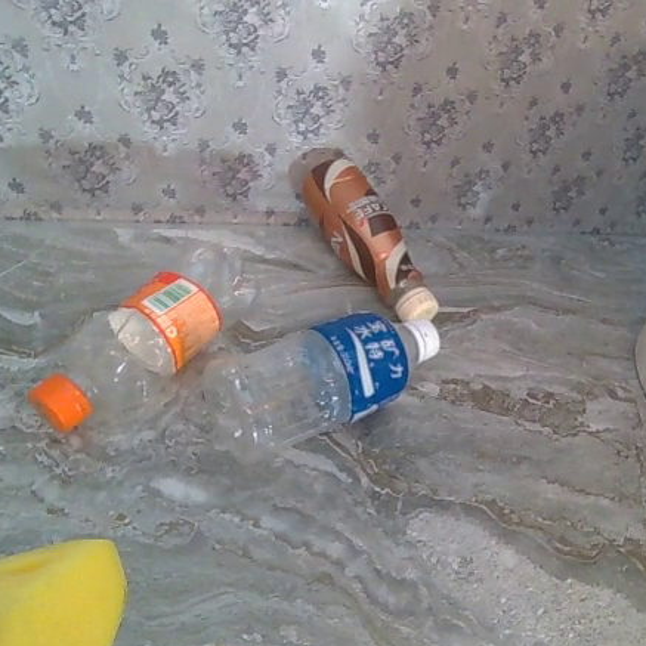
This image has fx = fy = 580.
[request] From the camera's point of view, which way should the gripper move to get away from the green barcode, left or right?
[reply] right
[request] I want a half-size crop that excludes the green barcode. Which half do I discard, left or right?
[reply] left
